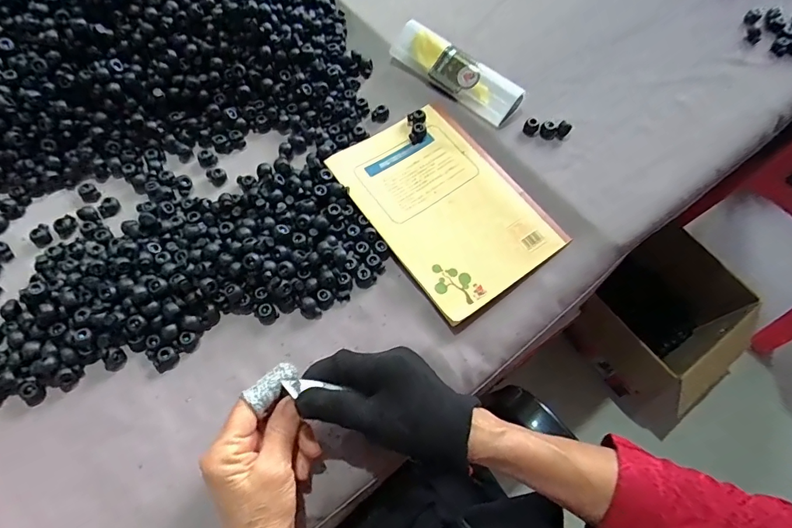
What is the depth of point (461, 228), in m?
0.430
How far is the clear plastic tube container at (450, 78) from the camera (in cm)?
47.7
